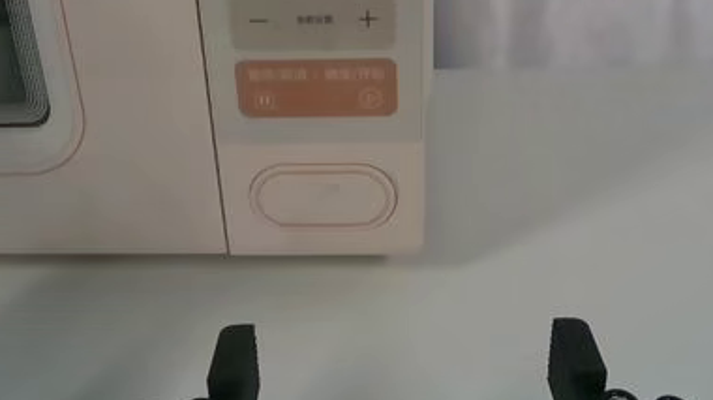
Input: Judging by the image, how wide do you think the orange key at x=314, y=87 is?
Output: 0.9 inches
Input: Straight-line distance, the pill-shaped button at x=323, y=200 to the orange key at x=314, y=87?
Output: 1.9 inches
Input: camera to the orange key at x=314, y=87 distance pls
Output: 10.8 inches
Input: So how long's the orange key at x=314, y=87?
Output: 2.3 inches
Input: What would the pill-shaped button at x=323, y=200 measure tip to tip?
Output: 2.3 inches
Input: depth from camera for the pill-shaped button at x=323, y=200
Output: 11.6 inches
